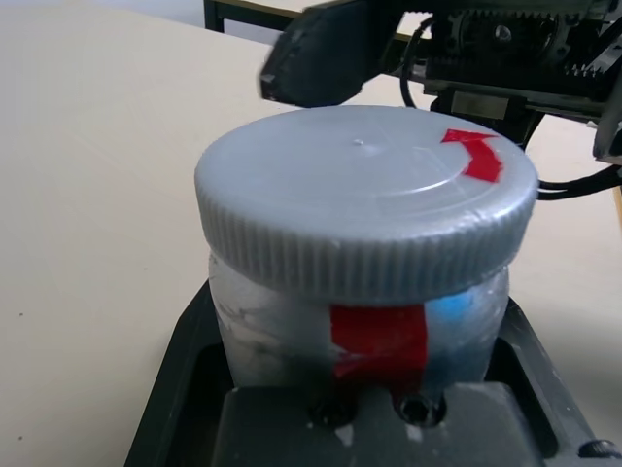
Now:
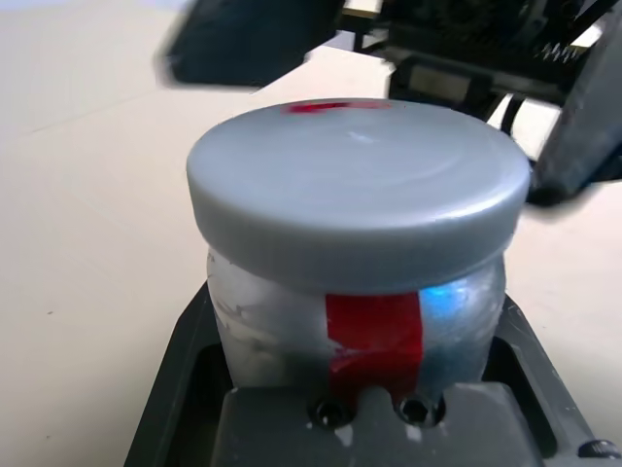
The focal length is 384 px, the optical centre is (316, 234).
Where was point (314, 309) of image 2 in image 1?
moved
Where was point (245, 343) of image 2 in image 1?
on the gripper
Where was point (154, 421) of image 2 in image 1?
on the gripper
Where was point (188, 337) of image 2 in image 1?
on the gripper
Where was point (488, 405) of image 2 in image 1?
on the gripper
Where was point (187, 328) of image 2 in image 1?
on the gripper
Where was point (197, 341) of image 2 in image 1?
on the gripper
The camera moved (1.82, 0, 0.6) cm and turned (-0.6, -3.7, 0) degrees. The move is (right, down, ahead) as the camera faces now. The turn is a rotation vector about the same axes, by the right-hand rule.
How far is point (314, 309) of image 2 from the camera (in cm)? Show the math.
Match in image 1: it moved, so can't triangulate
Estimated depth: about 6.4 cm
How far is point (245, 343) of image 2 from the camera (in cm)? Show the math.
Match in image 1: it moves with the camera, so can't triangulate
Estimated depth: about 7.2 cm
